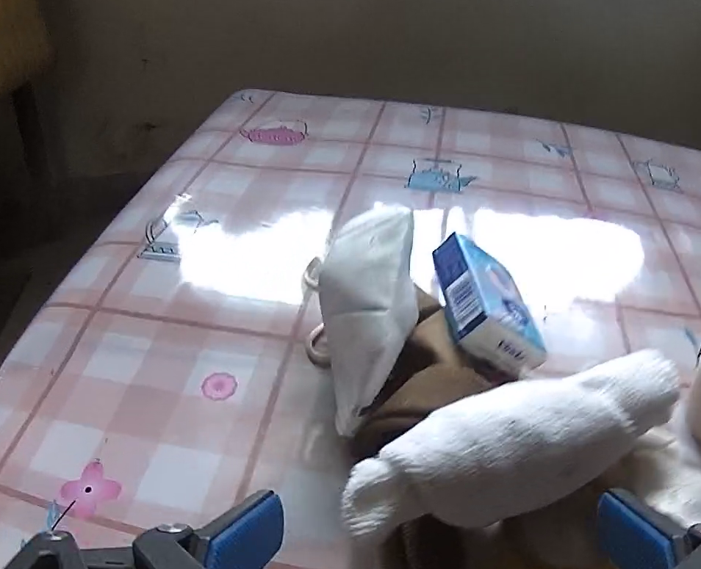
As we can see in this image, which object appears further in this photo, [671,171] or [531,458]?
[671,171]

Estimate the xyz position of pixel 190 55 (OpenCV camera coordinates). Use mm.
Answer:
(-353, -495, 1069)

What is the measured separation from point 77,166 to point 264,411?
1.212 m

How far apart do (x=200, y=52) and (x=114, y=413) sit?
3.287 ft

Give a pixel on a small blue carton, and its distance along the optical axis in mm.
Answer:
[488,301], 259 mm

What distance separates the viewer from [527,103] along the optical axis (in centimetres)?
109.9

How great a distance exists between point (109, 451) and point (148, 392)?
0.130ft

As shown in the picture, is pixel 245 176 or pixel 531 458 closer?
pixel 531 458

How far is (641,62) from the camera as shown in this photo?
0.994m

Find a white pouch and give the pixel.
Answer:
(367, 305)

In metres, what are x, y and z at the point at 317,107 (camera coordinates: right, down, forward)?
(-0.040, -0.193, 0.577)

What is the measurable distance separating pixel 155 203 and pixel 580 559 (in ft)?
1.248

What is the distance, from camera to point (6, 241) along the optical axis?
1.167 meters

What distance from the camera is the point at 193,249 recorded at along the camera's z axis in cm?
36.7

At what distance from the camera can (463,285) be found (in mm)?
273

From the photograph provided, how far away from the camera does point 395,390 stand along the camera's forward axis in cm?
23.3

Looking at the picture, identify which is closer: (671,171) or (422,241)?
(422,241)

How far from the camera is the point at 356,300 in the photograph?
23.6 cm

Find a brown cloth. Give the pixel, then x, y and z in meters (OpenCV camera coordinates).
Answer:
(426, 371), at (0.033, 0.038, 0.237)

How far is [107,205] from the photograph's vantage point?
125.7cm

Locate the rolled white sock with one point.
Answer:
(510,450)
